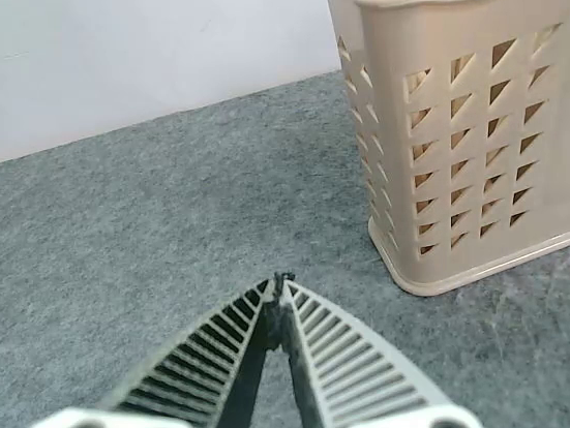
How far from the camera would you say the spot at pixel (18, 314) is (centimeters)? Number only.
31.9
Could you check if the spot at pixel (398, 153) is closer to the camera than 10 centimeters?
No
Work out how far the basket at (459, 141) is from the camera's viewpoint. In centimeters, please. Number only.
18.5
what is distance of the spot at pixel (151, 327) to the camera
In centimeters, please. Number only.
28.2
More than 10 centimeters between the camera and the spot at pixel (165, 279)?
Yes
How far is the spot at pixel (293, 321) located from the basket at (459, 141) (centimeters)? Number only.
11.2
How far from the camera would you say the spot at pixel (293, 321) is (centimeters)? Number only.
11.4
